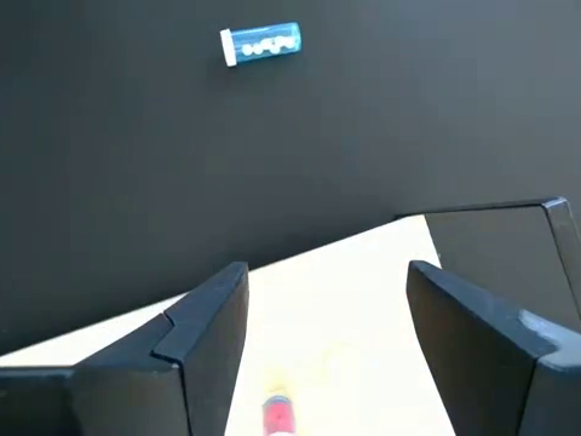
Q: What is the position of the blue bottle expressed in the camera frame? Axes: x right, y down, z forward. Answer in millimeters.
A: [-34, -138, 313]
